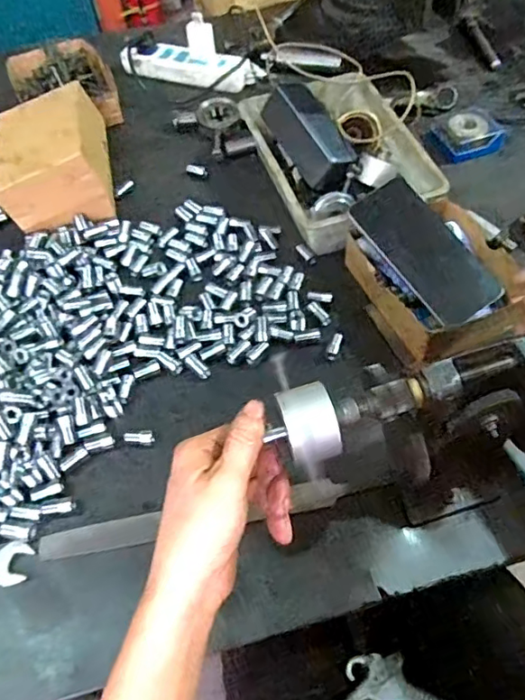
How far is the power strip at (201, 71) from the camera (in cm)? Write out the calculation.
Edge pixels: (120, 53), (261, 79)
Real size across the line of sight ≈ 22.1 cm
Size in the image = √((261 − 120)² + (79 − 53)²) = 143 px
Focal length ≈ 550 px
Distance = focal length × real size / size in the image = 550 × 22.1 / 143 = 85.0 cm
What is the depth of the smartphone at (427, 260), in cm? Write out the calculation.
Edge pixels: (370, 192), (478, 313)
Real size across the line of sight ≈ 16.6 cm
Size in the image = √((478 − 370)² + (313 − 192)²) = 162 px
Distance = focal length × real size / size in the image = 550 × 16.6 / 162 = 56.4 cm
